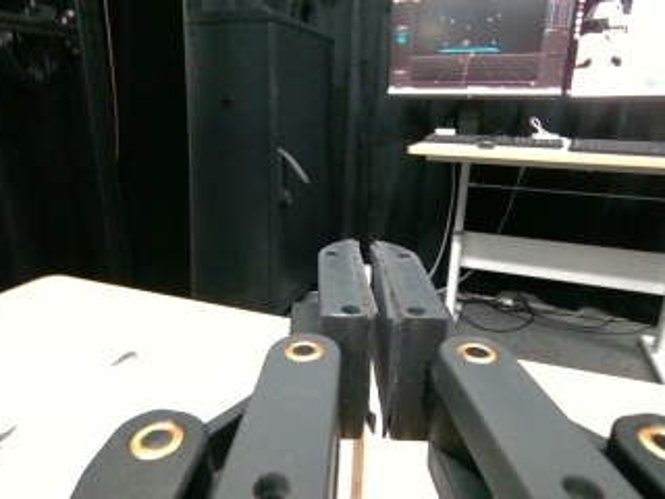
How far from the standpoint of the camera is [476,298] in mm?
2022

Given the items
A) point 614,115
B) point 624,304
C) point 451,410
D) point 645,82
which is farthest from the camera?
point 624,304

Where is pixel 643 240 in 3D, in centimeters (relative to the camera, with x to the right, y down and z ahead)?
(114.5, -3.4, 167.2)

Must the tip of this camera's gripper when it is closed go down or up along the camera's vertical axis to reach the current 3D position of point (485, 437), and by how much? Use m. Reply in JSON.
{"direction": "down", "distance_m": 0.017}

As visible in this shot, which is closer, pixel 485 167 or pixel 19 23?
pixel 19 23

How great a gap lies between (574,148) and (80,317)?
4.418 feet

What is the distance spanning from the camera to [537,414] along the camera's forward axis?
0.058 metres

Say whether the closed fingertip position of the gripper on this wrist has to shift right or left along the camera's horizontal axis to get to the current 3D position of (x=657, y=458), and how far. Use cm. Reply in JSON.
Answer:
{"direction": "right", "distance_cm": 3.0}

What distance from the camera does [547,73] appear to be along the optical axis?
1.512 m

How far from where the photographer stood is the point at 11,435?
1.135ft

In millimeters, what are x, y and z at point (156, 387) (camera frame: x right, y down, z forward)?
(-155, 122, 394)

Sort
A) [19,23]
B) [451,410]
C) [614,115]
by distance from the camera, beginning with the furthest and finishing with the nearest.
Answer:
[614,115]
[19,23]
[451,410]

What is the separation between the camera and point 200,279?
1592 mm

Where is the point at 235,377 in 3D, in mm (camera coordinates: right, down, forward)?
(-88, 117, 410)

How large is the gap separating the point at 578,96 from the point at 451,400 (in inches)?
67.61

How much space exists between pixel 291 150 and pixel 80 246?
31.26 inches

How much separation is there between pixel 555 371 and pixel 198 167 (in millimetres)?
1301

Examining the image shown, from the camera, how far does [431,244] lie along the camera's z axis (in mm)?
2030

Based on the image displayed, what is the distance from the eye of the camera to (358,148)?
2.073 m

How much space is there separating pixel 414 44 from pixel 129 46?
3.146 feet

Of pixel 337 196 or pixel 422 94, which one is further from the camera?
pixel 337 196

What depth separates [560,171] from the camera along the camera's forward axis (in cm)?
171.9

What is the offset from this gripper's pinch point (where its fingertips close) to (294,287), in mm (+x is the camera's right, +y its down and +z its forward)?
(-165, 150, 1732)

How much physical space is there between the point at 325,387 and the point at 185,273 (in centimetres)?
155.1

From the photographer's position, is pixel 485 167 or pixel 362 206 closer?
pixel 485 167

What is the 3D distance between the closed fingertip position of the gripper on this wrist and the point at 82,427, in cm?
33.5

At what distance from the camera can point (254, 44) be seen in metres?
1.435
